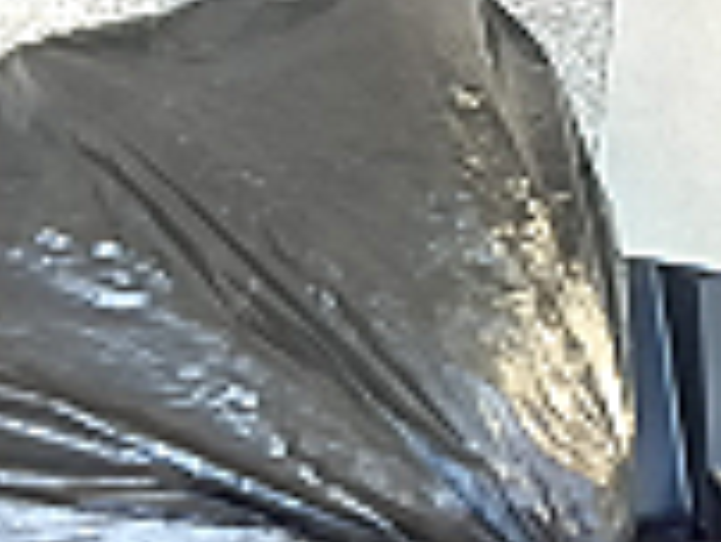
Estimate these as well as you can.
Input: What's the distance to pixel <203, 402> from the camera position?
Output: About 13.5 centimeters.
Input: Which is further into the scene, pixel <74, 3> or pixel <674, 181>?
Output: Pixel <674, 181> is deeper.
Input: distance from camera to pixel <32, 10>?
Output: About 70.6 centimeters from the camera.
